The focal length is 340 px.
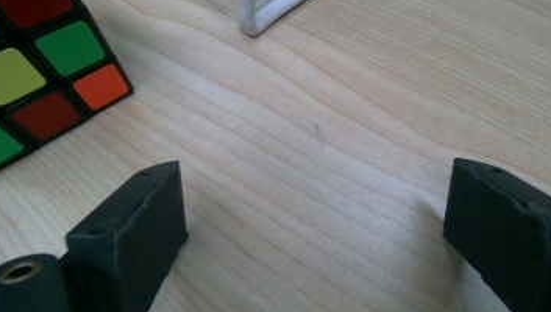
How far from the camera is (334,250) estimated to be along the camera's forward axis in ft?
0.324

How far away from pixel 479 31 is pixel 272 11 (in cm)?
8.9

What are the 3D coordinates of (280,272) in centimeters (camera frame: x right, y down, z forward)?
(0.1, 3.3, 9.6)

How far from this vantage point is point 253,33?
0.464ft

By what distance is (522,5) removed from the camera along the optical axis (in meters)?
0.149

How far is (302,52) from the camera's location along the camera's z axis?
138 mm

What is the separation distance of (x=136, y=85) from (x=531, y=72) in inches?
6.07

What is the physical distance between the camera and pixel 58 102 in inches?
4.29

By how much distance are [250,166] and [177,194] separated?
0.033 m

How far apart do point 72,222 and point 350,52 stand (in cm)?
11.6

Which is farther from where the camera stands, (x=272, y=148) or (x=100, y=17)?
(x=100, y=17)

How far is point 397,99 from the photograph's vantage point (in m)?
0.125

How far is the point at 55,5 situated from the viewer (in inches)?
3.53

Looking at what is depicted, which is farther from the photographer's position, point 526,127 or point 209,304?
point 526,127

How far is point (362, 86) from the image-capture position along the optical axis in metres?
0.128

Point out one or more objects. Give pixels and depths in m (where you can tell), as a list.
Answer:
- clear bag (269,7)
- puzzle cube (22,61): 0.094 m

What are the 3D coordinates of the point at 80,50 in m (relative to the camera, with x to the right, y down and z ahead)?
(-0.058, -0.031, 0.103)

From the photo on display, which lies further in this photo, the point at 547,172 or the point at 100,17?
the point at 100,17
